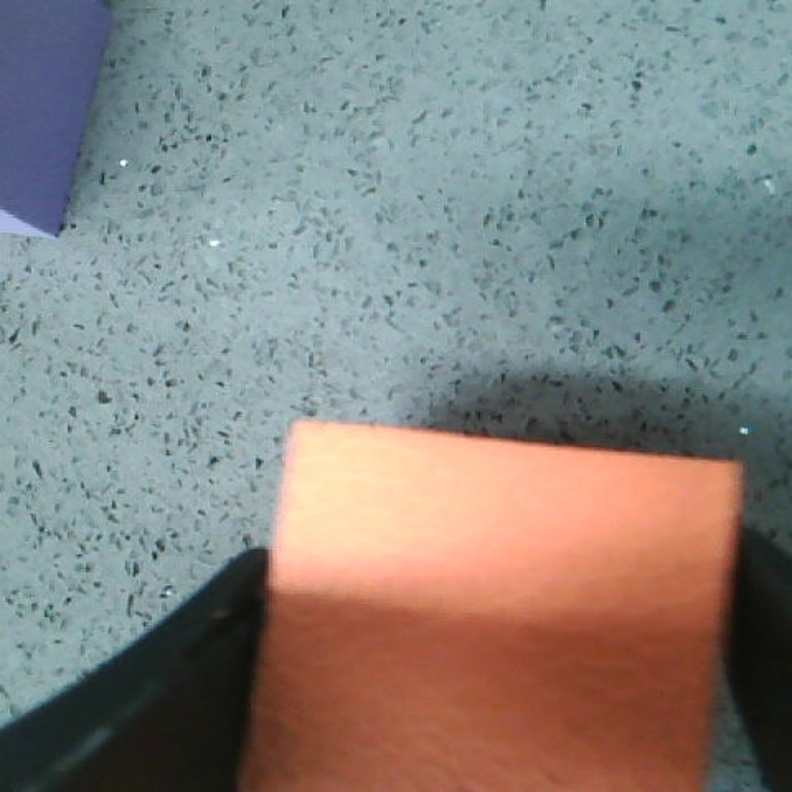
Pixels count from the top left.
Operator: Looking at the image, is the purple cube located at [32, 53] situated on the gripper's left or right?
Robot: Measured against the claw, the purple cube located at [32, 53] lies left.
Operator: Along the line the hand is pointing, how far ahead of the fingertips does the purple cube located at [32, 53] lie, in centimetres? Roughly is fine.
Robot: The forward distance from the fingertips along the gripper's pointing direction to the purple cube located at [32, 53] is 9 cm.
